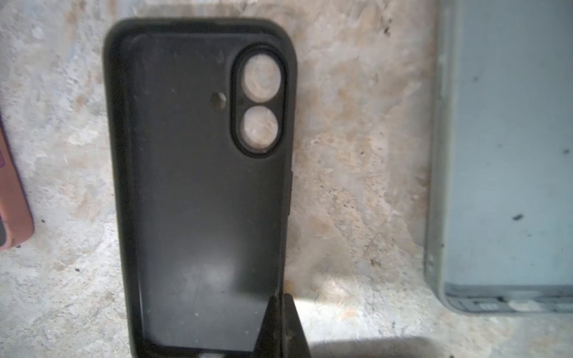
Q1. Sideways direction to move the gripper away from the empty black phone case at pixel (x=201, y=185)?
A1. Right

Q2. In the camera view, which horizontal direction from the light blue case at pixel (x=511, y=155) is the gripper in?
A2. Left

